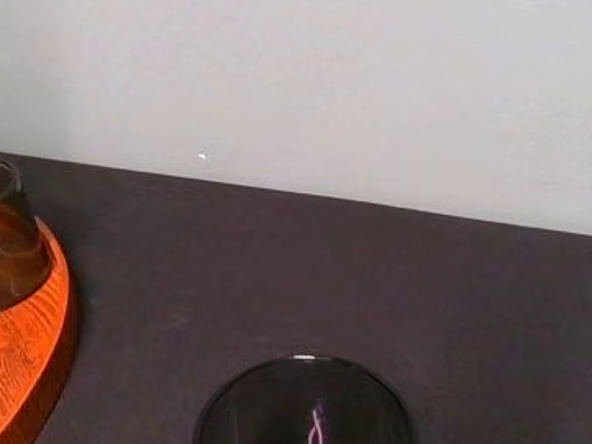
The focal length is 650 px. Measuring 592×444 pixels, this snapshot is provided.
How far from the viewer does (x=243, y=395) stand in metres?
0.20

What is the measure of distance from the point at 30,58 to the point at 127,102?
81 millimetres

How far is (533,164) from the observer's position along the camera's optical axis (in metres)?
0.36

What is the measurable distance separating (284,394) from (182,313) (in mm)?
123

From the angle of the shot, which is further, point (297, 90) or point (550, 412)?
point (297, 90)

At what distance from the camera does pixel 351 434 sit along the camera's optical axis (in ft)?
0.71

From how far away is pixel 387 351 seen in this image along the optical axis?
28.8 centimetres

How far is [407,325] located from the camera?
0.990 ft

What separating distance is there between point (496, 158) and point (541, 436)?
0.568 ft

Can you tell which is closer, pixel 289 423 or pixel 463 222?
pixel 289 423

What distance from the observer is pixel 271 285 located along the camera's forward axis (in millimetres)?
336

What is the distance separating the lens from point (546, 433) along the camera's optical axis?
24.3cm

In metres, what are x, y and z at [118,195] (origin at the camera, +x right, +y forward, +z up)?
(-0.119, 0.435, 0.017)

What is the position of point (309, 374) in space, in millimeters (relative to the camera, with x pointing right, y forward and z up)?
(4, 208, -50)

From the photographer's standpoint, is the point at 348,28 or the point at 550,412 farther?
the point at 348,28

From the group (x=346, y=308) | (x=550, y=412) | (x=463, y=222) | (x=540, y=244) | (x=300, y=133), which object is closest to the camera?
(x=550, y=412)

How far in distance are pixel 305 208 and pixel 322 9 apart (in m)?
0.11

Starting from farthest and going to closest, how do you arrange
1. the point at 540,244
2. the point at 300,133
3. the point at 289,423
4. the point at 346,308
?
the point at 300,133, the point at 540,244, the point at 346,308, the point at 289,423

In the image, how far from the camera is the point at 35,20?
1.468 feet

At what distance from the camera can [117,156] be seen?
48.2 centimetres

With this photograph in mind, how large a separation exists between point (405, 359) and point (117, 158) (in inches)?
11.44

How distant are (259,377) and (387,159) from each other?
22.0 centimetres

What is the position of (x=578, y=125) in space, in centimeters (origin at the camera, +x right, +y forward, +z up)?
(14.5, 34.2, 4.9)
